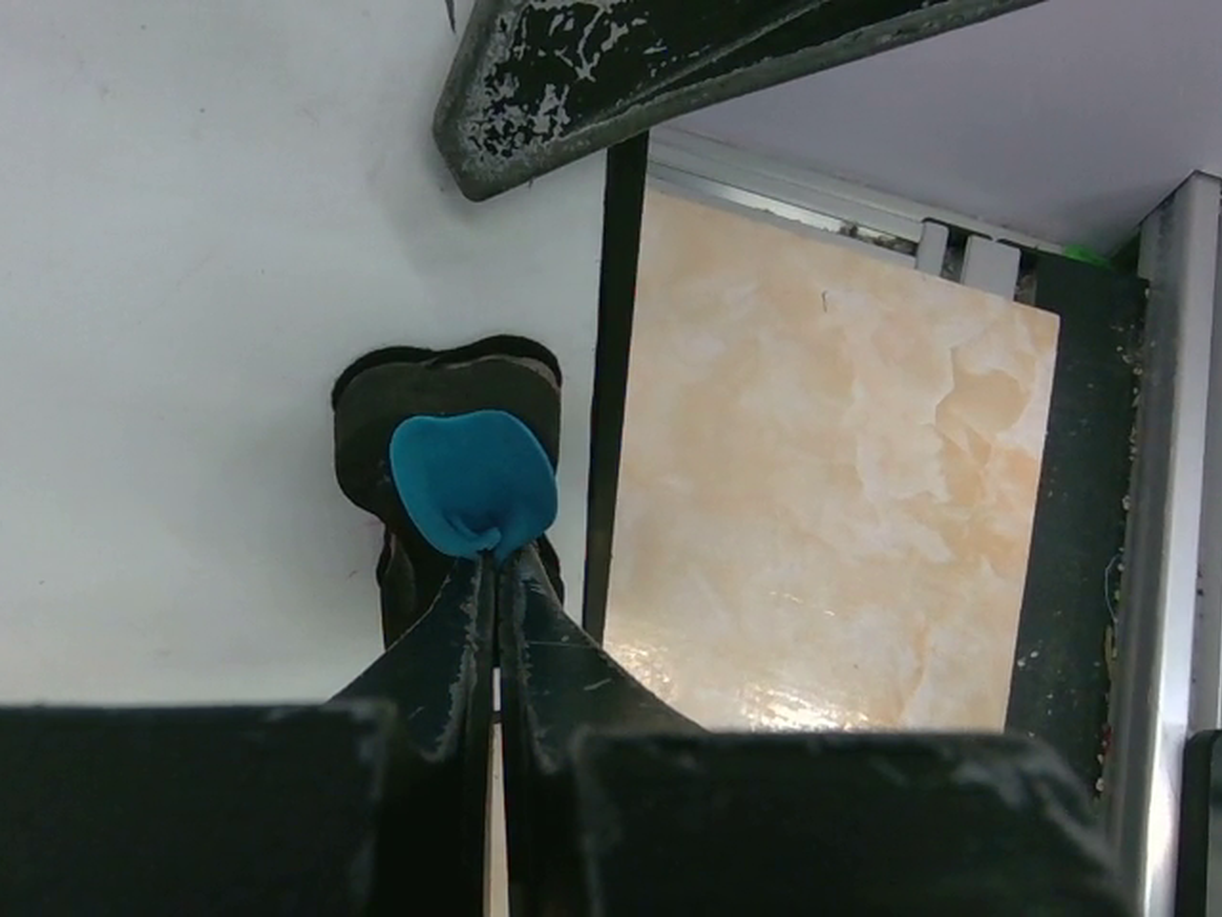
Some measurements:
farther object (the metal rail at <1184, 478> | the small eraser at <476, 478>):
metal rail
